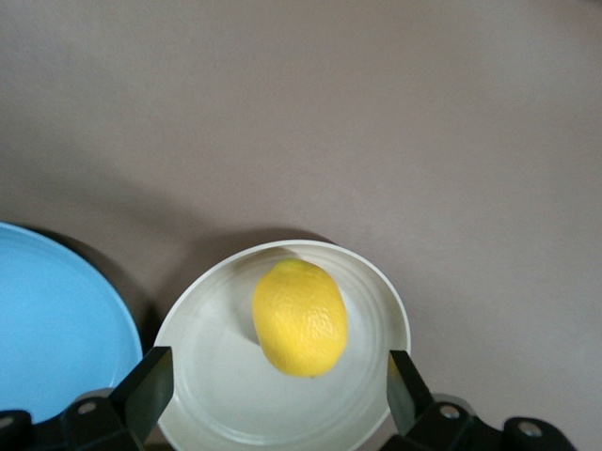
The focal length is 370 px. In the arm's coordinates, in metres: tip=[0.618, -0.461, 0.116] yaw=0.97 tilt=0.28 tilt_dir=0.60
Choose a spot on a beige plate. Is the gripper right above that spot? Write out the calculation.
Beige plate: pixel (208, 399)
Where the gripper would land: (255, 299)
Offset right in the picture ≈ -0.036 m
Offset up in the picture ≈ -0.087 m
Picture right, in the arm's axes = (cos(yaw), sin(yaw)) = (cos(0.97), sin(0.97)) = (0.565, 0.825)
Picture up, in the arm's axes = (-sin(yaw), cos(yaw)) = (-0.825, 0.565)
Move = offset right · picture right + offset up · picture up = -0.036 · (0.565, 0.825) + (-0.087) · (-0.825, 0.565) = (0.051, -0.079) m
New position = tip + move = (0.618, -0.461) + (0.051, -0.079) = (0.669, -0.540) m
Length of the move = √(0.051² + (-0.079)²) = 0.094 m
Lined up (within 0.02 m)? 0.094 ≥ 0.02, so no
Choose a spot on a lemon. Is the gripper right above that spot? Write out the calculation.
Lemon: pixel (299, 318)
Where the gripper would land: (255, 299)
Offset right in the picture ≈ 0.026 m
Offset up in the picture ≈ -0.009 m
Picture right, in the arm's axes = (cos(yaw), sin(yaw)) = (cos(0.97), sin(0.97)) = (0.565, 0.825)
Picture up, in the arm's axes = (-sin(yaw), cos(yaw)) = (-0.825, 0.565)
Move = offset right · picture right + offset up · picture up = 0.026 · (0.565, 0.825) + (-0.009) · (-0.825, 0.565) = (0.022, 0.016) m
New position = tip + move = (0.618, -0.461) + (0.022, 0.016) = (0.640, -0.445) m
Length of the move = √(0.022² + 0.016²) = 0.027 m
Lined up (within 0.02 m)? 0.027 ≥ 0.02, so no
